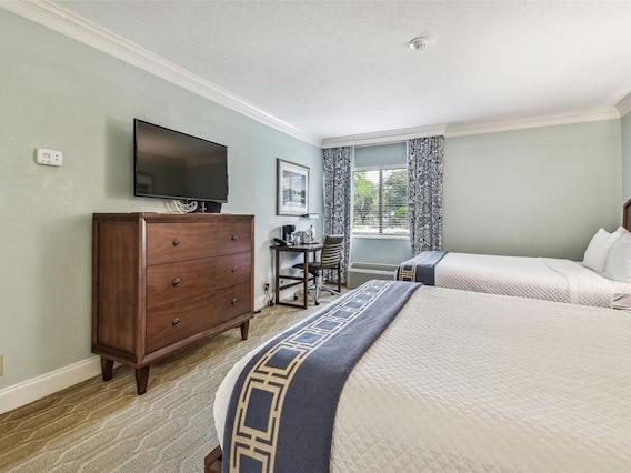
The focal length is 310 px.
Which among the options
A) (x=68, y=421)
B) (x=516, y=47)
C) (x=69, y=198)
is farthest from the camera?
(x=516, y=47)

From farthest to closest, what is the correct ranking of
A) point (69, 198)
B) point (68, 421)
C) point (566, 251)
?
point (566, 251)
point (69, 198)
point (68, 421)

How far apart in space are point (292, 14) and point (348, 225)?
3622 millimetres

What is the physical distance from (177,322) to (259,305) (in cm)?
178

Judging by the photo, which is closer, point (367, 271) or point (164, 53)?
point (164, 53)

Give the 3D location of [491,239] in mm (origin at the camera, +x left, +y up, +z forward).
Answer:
(-2498, -40, 4519)

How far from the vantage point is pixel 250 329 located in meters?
3.24

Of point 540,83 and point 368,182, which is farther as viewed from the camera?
point 368,182

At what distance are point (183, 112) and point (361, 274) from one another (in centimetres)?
356

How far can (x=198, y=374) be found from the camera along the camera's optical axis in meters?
2.28

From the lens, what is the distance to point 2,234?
1.77 m

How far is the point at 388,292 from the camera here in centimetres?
199

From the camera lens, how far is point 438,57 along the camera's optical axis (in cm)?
265

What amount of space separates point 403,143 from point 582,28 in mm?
2850

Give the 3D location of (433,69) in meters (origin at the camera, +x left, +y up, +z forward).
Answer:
(-1.07, 1.52, 2.87)

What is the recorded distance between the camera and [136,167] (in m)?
2.30

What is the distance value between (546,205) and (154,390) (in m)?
4.90

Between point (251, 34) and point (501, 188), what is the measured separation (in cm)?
385

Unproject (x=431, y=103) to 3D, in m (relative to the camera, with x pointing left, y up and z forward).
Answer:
(-1.36, 1.57, 3.72)

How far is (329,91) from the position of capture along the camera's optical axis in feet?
10.9

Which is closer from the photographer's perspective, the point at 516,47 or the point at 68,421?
the point at 68,421

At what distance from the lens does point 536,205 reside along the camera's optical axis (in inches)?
169

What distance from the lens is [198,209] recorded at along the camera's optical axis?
2.98m
